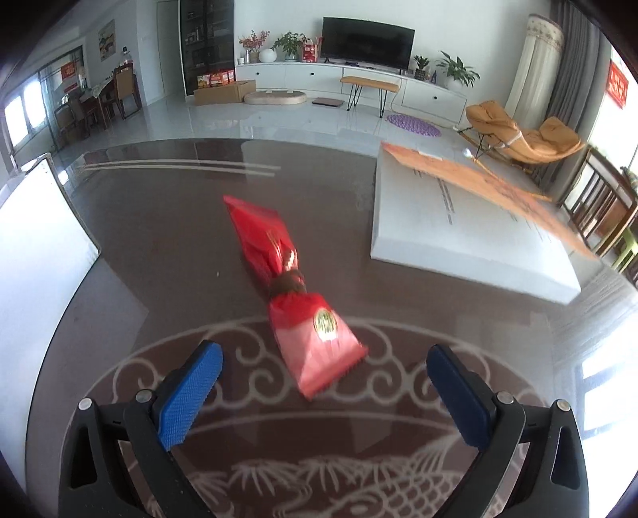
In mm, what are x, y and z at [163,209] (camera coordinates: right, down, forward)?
(-130, -53, 166)

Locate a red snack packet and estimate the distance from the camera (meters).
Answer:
(295,295), 0.103 meters

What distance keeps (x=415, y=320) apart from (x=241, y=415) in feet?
0.325

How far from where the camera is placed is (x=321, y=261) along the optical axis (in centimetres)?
14.4

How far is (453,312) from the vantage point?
0.128 m

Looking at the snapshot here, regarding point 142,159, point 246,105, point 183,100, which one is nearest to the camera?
point 142,159

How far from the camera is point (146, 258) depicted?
13.6 centimetres

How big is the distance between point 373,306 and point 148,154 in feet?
1.068

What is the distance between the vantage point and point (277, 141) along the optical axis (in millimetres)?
239

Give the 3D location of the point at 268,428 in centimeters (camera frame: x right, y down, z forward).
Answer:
(-2.3, 6.6, 8.9)

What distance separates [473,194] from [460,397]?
0.506ft

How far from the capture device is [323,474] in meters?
0.077

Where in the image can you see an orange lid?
(491, 187)

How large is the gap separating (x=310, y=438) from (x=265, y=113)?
87.03 inches

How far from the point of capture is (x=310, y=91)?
6.447 ft

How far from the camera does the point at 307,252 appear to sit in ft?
0.481

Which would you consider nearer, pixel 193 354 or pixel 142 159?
pixel 193 354

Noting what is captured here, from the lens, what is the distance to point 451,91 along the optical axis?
1.583 m
